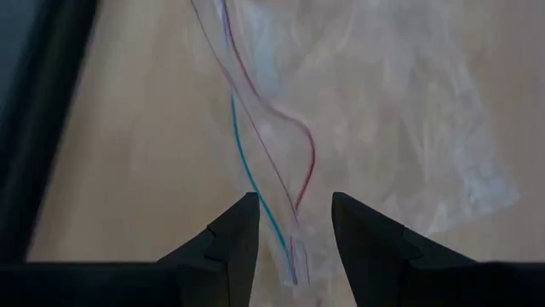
Q: Find the distance between the point at 129,258 and the camera.
A: 31.9 cm
B: 15.4 cm
C: 3.6 cm
D: 7.4 cm
A: B
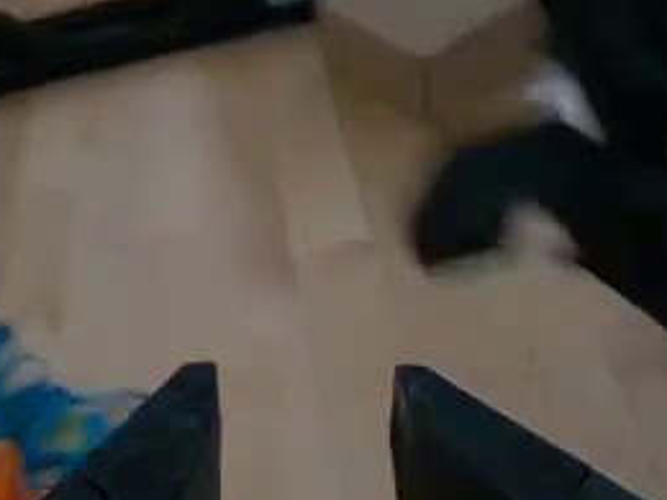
Q: Find the distance between the point at 106,162 and the camera.
A: 91.5 cm
B: 53.4 cm
A: B
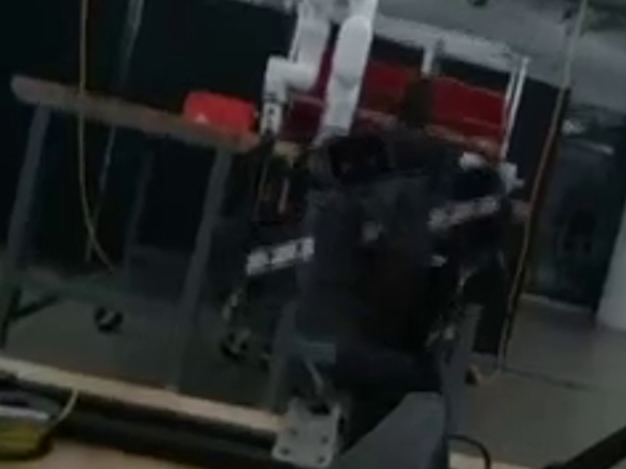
Q: Find the distance between the point at 299,262 and the camera.
A: 35.3 cm
B: 21.5 cm
C: 58.0 cm
A: C
